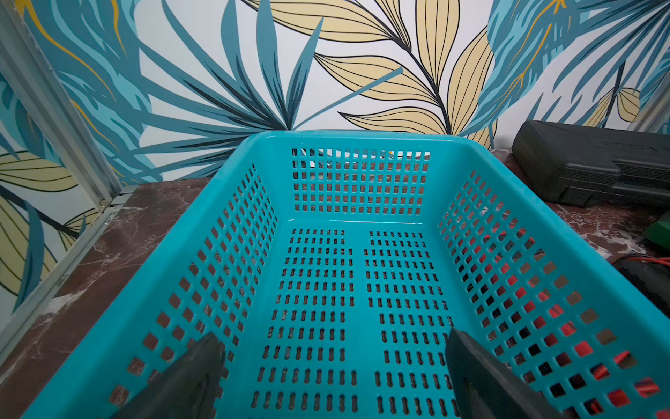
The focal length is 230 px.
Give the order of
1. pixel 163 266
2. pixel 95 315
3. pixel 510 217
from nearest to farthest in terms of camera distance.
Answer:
pixel 163 266, pixel 510 217, pixel 95 315

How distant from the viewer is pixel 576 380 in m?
0.137

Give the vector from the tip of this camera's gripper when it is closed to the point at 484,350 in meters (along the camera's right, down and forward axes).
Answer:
(0.050, -0.006, -0.016)

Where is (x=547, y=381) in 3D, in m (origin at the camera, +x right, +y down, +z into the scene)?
(0.130, 0.099, 0.143)

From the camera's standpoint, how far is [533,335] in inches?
6.15

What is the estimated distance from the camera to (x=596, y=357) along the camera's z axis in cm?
12.3

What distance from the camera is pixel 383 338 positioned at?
0.670 feet

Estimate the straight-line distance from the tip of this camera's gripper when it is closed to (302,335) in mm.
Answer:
126

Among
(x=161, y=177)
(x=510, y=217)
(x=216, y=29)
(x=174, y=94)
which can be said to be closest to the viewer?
(x=510, y=217)

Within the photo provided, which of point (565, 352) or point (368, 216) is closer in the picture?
point (565, 352)

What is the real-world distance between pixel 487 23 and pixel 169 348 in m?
0.583

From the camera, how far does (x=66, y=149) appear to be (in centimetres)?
33.6

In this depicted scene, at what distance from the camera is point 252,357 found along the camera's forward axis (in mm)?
190

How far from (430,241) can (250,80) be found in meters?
0.347

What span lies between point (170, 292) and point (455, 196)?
0.275m

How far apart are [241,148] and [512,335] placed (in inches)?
10.93

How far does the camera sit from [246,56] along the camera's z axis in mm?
351

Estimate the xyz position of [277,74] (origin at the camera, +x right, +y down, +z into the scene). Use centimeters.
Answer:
(-9.1, -19.8, 37.2)

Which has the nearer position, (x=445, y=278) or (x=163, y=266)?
(x=163, y=266)

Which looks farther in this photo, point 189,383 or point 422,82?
point 422,82

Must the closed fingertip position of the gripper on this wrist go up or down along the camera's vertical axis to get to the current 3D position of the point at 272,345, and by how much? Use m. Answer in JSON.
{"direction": "down", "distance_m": 0.057}

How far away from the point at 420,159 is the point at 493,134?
38.0cm

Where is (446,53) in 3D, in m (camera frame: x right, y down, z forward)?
(0.198, -0.256, 0.413)

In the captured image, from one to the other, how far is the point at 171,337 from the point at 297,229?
0.600ft

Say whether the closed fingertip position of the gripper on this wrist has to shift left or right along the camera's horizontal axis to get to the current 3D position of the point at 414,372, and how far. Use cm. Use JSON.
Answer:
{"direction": "right", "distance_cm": 6.2}

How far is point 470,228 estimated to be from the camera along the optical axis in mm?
237

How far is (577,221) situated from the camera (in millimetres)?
329
